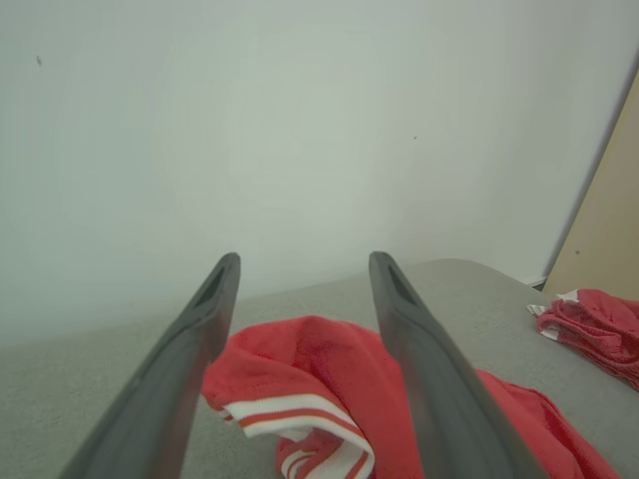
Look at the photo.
1. The surface at x=494, y=139 or the red clothing at x=620, y=336, farther from camera?
The surface at x=494, y=139
2. The surface at x=452, y=182 or the surface at x=96, y=126, farther from camera?
The surface at x=452, y=182
3. The surface at x=483, y=159 or the surface at x=130, y=100, farther from camera?
The surface at x=483, y=159
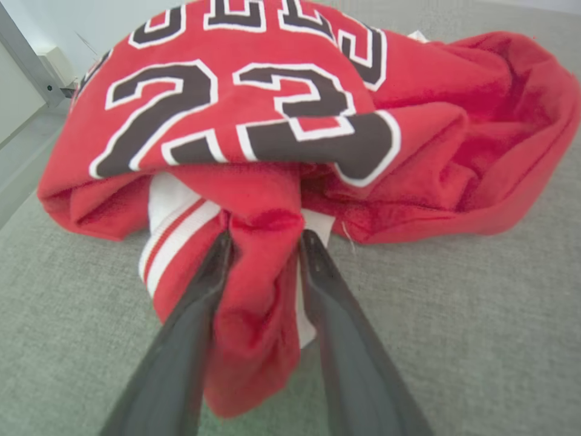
4. The garment at x=262, y=122 or the metal post at x=20, y=54, farther from camera?
The metal post
5. The surface at x=3, y=87 or the surface at x=250, y=249, farther from camera?
The surface at x=3, y=87
6. The surface at x=57, y=39 or the surface at x=417, y=360, farther from camera?
The surface at x=57, y=39
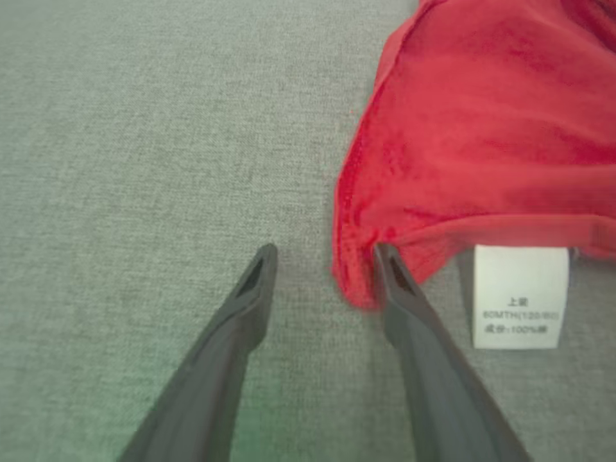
7. The white label at x=519, y=299 or the surface at x=275, y=60, farther from camera?
The surface at x=275, y=60
8. The surface at x=392, y=162 or the surface at x=101, y=56, farther from camera?
The surface at x=101, y=56
9. The surface at x=295, y=282 or the surface at x=70, y=94, farther from camera?
The surface at x=70, y=94
